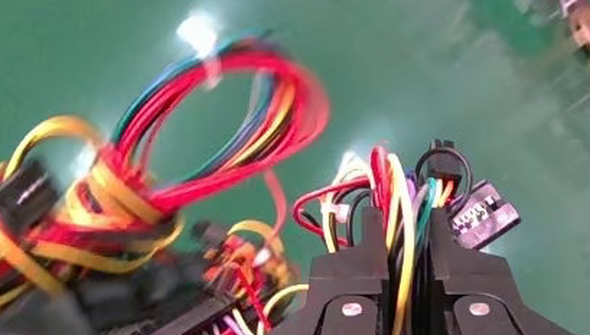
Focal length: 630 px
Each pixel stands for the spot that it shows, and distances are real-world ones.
**Question:** Please estimate how far the spot at pixel (240, 251) lies from the spot at pixel (295, 114). Answer in a sentence.
**Answer:** The direct distance between the spot at pixel (240, 251) and the spot at pixel (295, 114) works out to 8.0 cm.

**Question:** Is the spot at pixel (295, 114) further back in the scene than the spot at pixel (309, 318)?
**Answer:** yep

**Question:** distance camera the spot at pixel (344, 328)
Answer in a sentence.
**Answer:** Looking through the camera, the spot at pixel (344, 328) is about 10.6 cm away.

**Question:** What's farther from the viewpoint: the spot at pixel (240, 251) or the spot at pixel (159, 272)? Answer in a sentence.
**Answer:** Measured from the camera, the farther of the spot at pixel (240, 251) and the spot at pixel (159, 272) is the spot at pixel (240, 251).

**Question:** So how far is the spot at pixel (309, 318) from the spot at pixel (159, 272)? Answer in a sentence.
**Answer:** The segment joining the spot at pixel (309, 318) and the spot at pixel (159, 272) has a length of 14.7 cm.

**Question:** Please report the distance between the lens and the spot at pixel (218, 55). Answer in a sentence.
**Answer:** From where the picture was taken, the spot at pixel (218, 55) is about 25.1 cm away.

